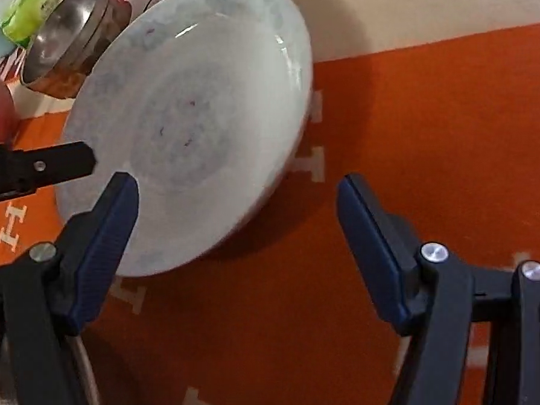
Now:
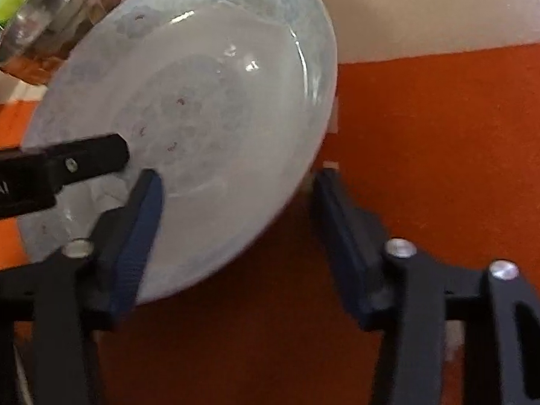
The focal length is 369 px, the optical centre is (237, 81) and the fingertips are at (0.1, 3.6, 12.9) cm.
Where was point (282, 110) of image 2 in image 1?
[273, 105]
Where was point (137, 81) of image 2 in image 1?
[154, 88]
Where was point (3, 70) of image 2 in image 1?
[31, 88]
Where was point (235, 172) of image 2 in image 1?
[238, 160]
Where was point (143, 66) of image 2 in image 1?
[158, 74]
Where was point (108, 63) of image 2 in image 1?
[127, 74]
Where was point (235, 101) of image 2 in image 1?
[237, 100]
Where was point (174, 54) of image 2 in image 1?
[184, 62]
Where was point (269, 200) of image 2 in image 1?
[263, 181]
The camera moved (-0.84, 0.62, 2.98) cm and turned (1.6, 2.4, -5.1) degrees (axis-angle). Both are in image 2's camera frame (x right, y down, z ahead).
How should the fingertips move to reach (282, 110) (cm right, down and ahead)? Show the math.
Same point in image 1: (273, 105)
Lens distortion: small
Corrected for the turn = (273, 105) rotated by (-1.6, -2.4, 5.1) degrees = (255, 118)
Disparity in x = 255 - 282 = -27 px
Pixels from centre = 255 - 237 = 18 px
Depth = (focal length * move right - pixels from centre * move ahead) / disparity = (369 * (-0.84) - 18 * 2.98) / (-27) = (-309.96 - 53.64) / (-27) = -363.6 / (-27) = 13.5 cm
Right of the camera = (x - centre x) * depth / focal length = (282 - 237) * 13.5 / 369 = 1.6 cm
Down from the camera = (y - centre y) * depth / focal length = (110 - 81) * 13.5 / 369 = 1.1 cm
From the fingertips = (right, down, depth) - fingertips = (1.6, 1.1, 13.5) - (0.1, 3.6, 12.9) = (1.5, -2.5, 0.6) cm
Is that point where the fingertips would close? no
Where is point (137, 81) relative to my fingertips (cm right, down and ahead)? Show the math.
Same point in image 1: (154, 88)
Lens distortion: small
Corrected for the turn = (154, 88) rotated by (-1.6, -2.4, 5.1) degrees = (137, 90)
Disparity in y = 90 - 81 = 9 px, too small to triangulate
Depth ≈ 20.2 cm
Right of the camera = (x - centre x) * depth / focal length = (137 - 237) * 20.2 / 369 = -5.5 cm
Down from the camera = (y - centre y) * depth / focal length = (81 - 81) * 20.2 / 369 = 0.0 cm
From the fingertips = (right, down, depth) - fingertips = (-5.5, 0.0, 20.2) - (0.1, 3.6, 12.9) = (-5.6, -3.6, 7.3) cm
Is that point where the fingertips would close? no
